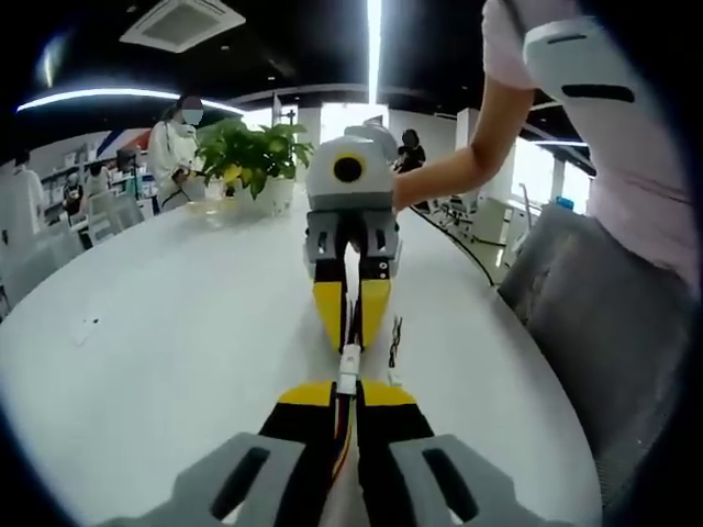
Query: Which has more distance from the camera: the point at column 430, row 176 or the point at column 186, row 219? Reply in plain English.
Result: The point at column 186, row 219, it's more distant.
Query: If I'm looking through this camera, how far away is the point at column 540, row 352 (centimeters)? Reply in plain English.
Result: Approximately 18.8 centimeters.
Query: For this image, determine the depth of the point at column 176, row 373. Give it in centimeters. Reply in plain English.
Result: Around 15.2 centimeters.
